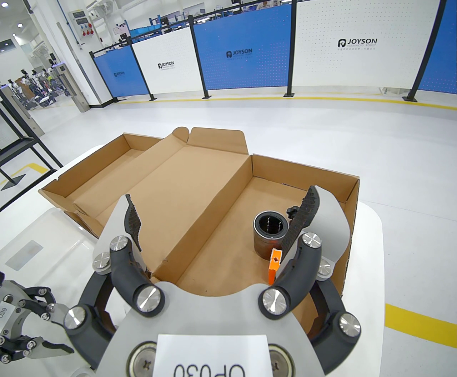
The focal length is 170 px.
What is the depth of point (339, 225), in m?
0.08
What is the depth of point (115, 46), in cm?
348.7
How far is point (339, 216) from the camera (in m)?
0.08
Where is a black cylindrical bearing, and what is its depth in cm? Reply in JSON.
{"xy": [269, 236], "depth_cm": 24.1}
